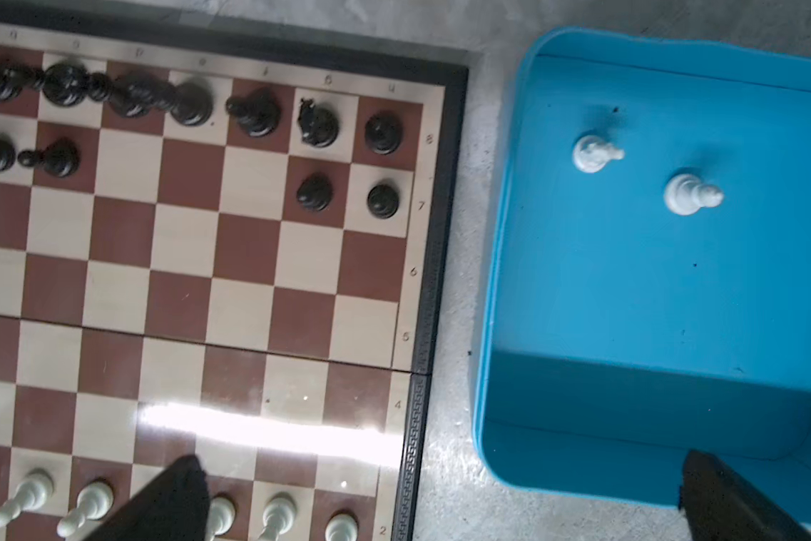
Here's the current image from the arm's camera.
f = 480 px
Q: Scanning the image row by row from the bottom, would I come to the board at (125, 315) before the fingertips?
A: No.
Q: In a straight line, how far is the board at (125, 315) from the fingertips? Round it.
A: 21 cm.
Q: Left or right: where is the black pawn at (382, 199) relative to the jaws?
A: Left.
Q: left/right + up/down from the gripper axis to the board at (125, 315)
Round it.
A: 16 cm to the left, 7 cm down.
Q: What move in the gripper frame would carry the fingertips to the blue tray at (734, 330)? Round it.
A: 16 cm to the right, 8 cm down, 14 cm forward.
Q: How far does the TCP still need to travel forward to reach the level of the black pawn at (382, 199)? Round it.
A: 15 cm.
